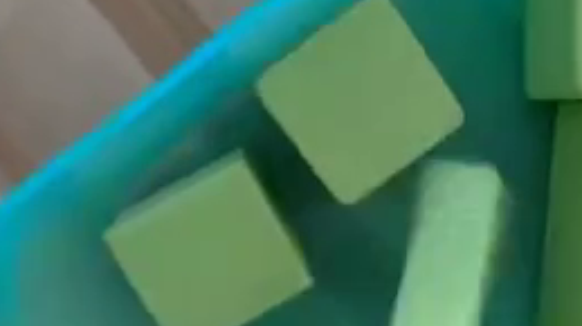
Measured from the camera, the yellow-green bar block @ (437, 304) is 13.1 centimetres away.
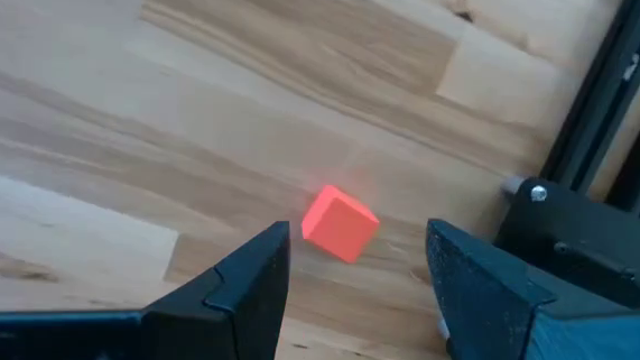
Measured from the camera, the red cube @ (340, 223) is 19.3 centimetres away.
